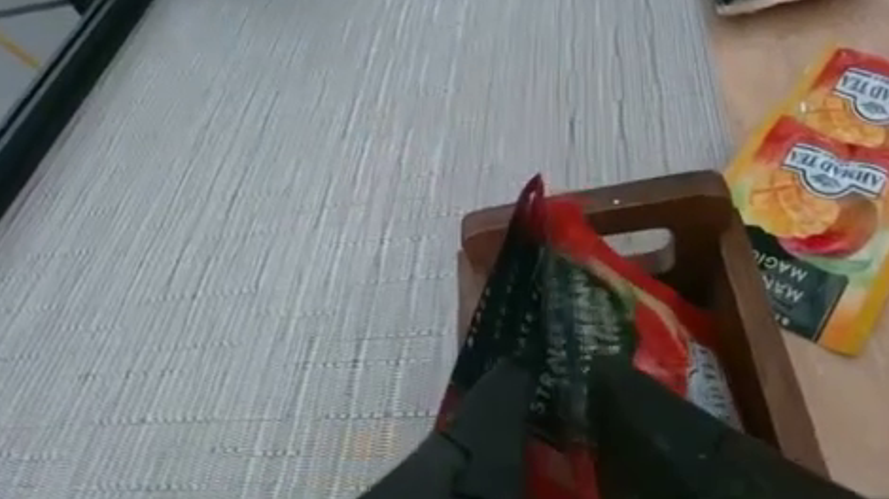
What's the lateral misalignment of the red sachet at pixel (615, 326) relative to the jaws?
right: 16 mm
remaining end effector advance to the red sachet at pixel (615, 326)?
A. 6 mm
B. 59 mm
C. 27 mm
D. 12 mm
C.
